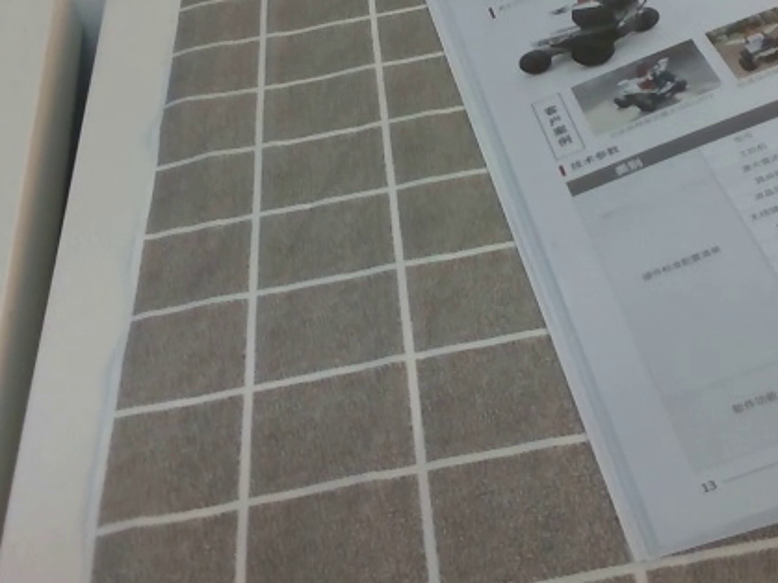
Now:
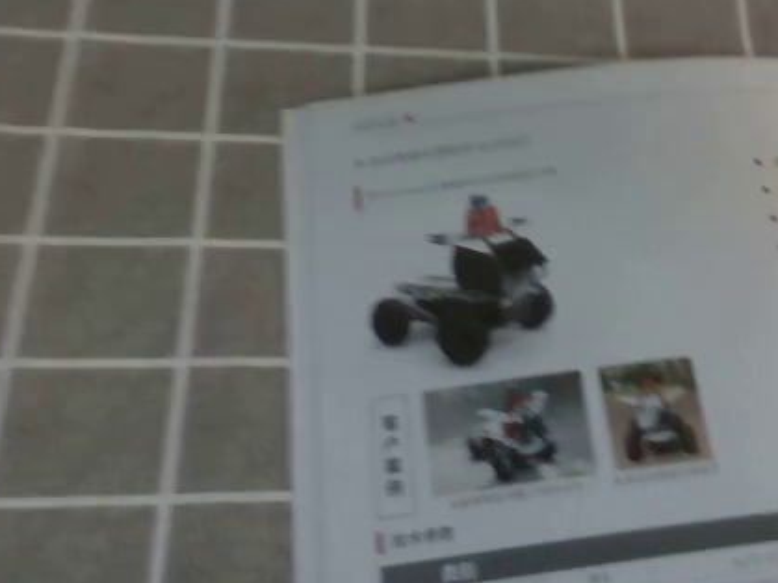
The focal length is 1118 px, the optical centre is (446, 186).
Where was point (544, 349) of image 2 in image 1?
[659, 37]
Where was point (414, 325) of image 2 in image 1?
[554, 58]
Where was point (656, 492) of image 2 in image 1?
[775, 84]
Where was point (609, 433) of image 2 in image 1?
[726, 62]
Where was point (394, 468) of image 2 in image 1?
[561, 131]
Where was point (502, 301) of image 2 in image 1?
[617, 25]
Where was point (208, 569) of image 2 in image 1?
[434, 212]
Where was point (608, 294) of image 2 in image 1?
[702, 1]
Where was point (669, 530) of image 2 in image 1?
out of view
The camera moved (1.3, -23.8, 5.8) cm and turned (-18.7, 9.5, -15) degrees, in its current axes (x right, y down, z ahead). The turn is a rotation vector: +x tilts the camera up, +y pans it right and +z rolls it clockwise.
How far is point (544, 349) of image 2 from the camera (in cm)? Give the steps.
In image 1: (659, 37)
Lens distortion: small
With the camera's turn undone = (659, 37) rotated by (18.7, -9.5, 15) degrees = (566, -312)
Shift in y = -312 - 349 = -661 px
Pixels from centre = -312 - 186 = -498 px
Depth = (focal length · move down - pixels from centre · move ahead) / shift = (1118 · (-23.8) - (-498) · 5.8) / (-661) = (-26608.4 - (-2888.4)) / (-661) = -23720 / (-661) = 35.9 cm
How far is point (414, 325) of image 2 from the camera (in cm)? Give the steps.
In image 1: (554, 58)
Lens distortion: small
With the camera's turn undone = (554, 58) rotated by (18.7, -9.5, 15) degrees = (453, -324)
Shift in y = -324 - 325 = -649 px
Pixels from centre = -324 - 186 = -510 px
Depth = (focal length · move down - pixels from centre · move ahead) / shift = (1118 · (-23.8) - (-510) · 5.8) / (-649) = (-26608.4 - (-2958)) / (-649) = -23650.4 / (-649) = 36.4 cm
